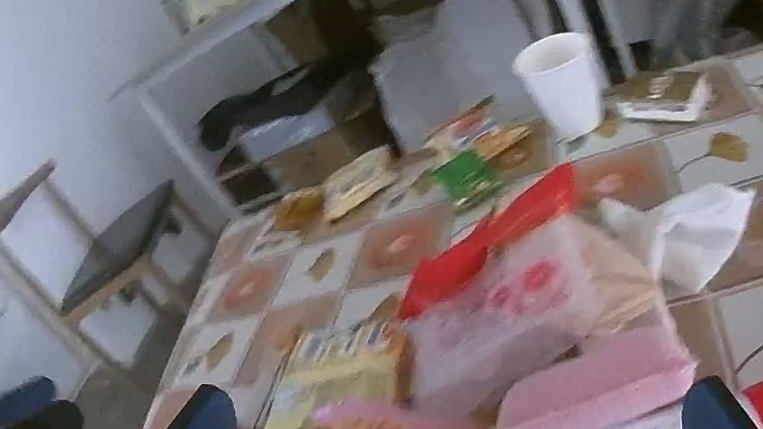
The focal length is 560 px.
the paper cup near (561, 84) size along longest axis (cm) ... 10
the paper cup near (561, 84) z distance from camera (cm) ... 49
